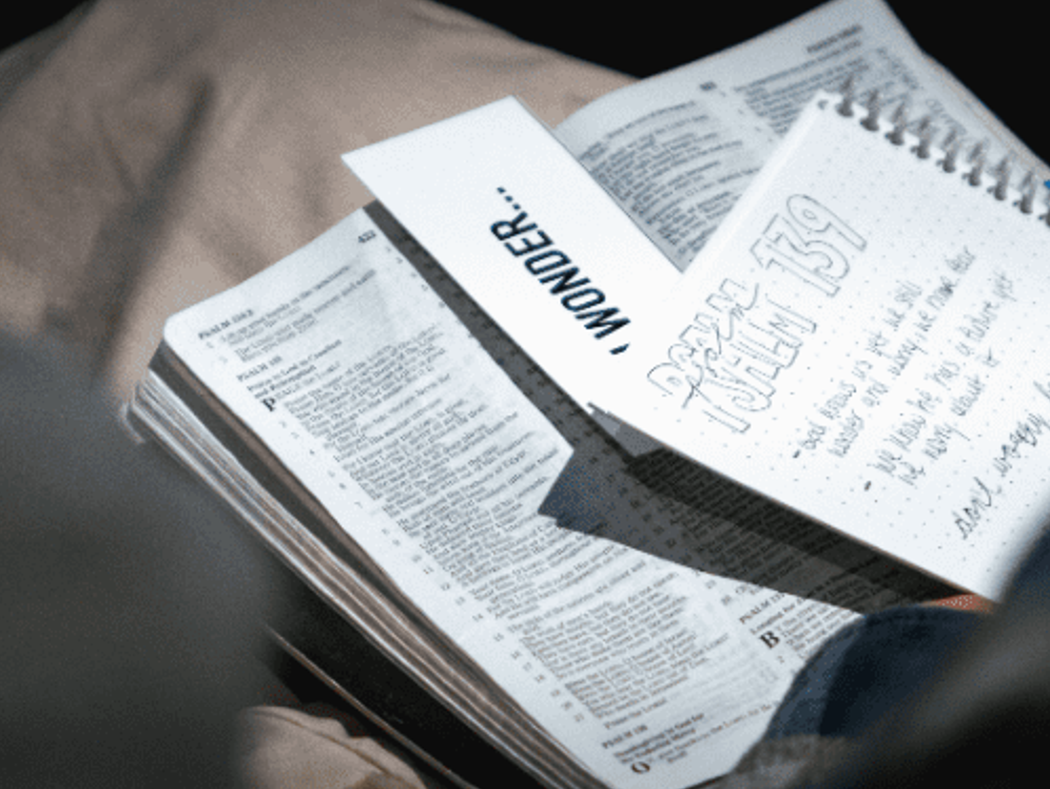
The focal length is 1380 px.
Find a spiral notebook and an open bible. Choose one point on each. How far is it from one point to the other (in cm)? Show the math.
Spiral notebook: at (907, 342), depth ≈ 34.3 cm
Open bible: at (526, 456), depth ≈ 32.9 cm
Gap in the image plane ≈ 9.7 cm
Depth gap = 34.3 - 32.9 = 1.4 cm
Straight-line distance = √(gap in the image plane² + depth gap²) = √(9.7² + 1.4²) = 9.8 cm
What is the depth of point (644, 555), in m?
0.319
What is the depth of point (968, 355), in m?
0.345
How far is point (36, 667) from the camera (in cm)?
15.0
